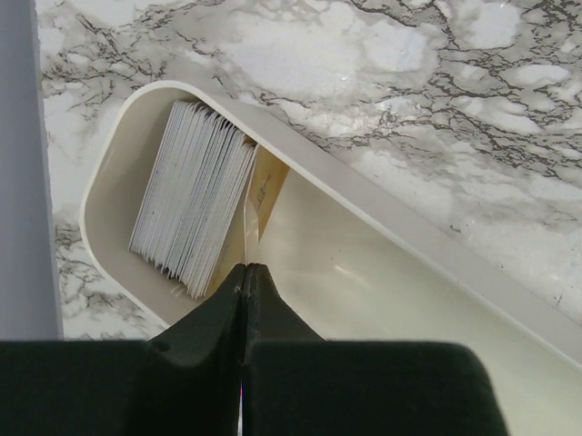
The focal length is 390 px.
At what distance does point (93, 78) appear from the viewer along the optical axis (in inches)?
10.39

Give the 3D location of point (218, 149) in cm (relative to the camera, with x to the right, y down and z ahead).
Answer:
(-3.4, -3.2, 18.2)

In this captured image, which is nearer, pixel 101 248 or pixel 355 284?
pixel 101 248

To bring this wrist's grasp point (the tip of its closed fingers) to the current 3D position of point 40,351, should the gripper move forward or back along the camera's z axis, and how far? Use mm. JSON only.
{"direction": "back", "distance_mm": 116}

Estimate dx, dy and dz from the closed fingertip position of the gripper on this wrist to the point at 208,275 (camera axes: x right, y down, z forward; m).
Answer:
(-0.025, 0.009, 0.047)

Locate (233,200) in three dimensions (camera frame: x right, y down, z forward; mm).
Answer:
(-28, -8, 185)

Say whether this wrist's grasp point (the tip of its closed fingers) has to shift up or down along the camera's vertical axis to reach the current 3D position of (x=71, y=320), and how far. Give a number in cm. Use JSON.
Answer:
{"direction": "down", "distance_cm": 6.3}

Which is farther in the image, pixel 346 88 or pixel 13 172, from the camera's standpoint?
pixel 13 172

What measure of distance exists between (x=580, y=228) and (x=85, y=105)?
0.306m

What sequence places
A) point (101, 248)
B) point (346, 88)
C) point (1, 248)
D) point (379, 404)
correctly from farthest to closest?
point (1, 248)
point (346, 88)
point (101, 248)
point (379, 404)

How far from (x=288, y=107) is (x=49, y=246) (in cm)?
25.2

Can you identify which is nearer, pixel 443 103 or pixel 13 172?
pixel 443 103

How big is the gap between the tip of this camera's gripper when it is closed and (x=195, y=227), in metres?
0.057

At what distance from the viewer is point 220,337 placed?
0.078 metres

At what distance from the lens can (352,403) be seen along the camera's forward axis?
3.1 centimetres

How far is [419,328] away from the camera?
0.226 meters

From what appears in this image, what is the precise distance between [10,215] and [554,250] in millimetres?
371

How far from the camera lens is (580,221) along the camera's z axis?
0.197m

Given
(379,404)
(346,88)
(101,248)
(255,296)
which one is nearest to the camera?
(379,404)

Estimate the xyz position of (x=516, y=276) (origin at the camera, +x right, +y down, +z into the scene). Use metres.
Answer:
(0.116, 0.030, 0.208)

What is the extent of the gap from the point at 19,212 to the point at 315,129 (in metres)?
0.255

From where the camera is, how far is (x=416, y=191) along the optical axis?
216mm

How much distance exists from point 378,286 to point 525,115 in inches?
4.45

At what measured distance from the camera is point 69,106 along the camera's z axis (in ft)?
0.898

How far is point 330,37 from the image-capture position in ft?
0.706

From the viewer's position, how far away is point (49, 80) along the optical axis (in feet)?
0.903

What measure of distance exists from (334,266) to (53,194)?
0.222 meters
